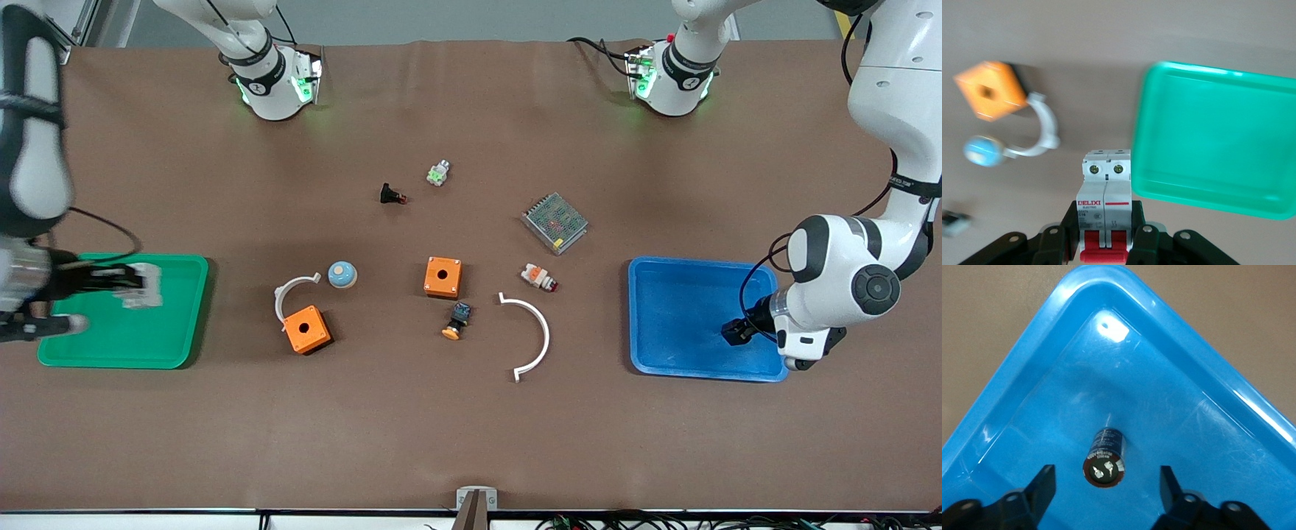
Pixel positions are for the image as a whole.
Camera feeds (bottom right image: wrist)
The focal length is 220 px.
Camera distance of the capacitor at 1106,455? I'd say 15 centimetres.
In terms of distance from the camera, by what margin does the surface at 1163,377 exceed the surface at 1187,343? 3 centimetres farther.
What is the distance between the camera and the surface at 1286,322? Somewhere near 17 centimetres.
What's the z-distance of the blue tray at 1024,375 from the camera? About 17 centimetres.
